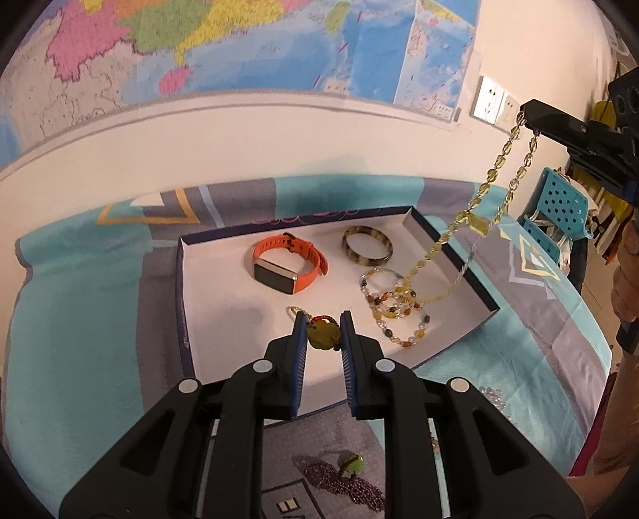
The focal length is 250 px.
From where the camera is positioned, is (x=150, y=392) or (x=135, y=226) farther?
(x=135, y=226)

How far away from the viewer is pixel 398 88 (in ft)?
0.869

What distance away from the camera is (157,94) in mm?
171

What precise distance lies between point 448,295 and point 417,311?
2.21 inches

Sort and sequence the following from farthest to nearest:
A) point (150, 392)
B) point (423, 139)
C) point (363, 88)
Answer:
point (423, 139) → point (363, 88) → point (150, 392)

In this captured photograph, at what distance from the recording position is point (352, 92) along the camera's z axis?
9.96 inches

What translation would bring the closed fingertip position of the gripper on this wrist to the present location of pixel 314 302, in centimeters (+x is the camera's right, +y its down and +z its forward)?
(-0.6, 0.7, 9.3)

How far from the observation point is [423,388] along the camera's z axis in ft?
0.228

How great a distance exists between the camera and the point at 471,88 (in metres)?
0.288

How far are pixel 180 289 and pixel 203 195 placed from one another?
12.8 cm

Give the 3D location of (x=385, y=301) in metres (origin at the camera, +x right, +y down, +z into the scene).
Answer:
(0.063, 0.044, 0.235)

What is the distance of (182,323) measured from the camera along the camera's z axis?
0.159 m

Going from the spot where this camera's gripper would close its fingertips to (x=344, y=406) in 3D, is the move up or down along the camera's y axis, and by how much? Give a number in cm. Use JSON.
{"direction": "down", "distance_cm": 7.9}

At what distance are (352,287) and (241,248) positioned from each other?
4.80 inches

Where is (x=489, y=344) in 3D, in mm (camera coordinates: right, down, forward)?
(187, 98, 214)

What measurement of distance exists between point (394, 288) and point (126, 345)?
0.270 meters

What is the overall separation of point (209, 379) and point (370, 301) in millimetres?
161

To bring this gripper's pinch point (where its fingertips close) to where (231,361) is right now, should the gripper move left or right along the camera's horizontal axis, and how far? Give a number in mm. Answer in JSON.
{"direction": "left", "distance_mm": 70}

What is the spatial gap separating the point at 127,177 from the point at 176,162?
68mm

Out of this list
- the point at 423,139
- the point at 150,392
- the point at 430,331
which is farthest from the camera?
the point at 423,139

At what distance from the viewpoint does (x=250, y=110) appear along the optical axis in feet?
0.758

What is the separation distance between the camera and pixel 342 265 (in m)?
0.262

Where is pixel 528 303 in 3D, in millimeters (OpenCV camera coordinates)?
(310, 70, 266)

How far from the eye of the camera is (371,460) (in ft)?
0.428

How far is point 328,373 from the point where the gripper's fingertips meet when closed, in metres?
0.075

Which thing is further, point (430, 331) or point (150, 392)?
point (430, 331)

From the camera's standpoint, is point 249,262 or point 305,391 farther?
point 249,262
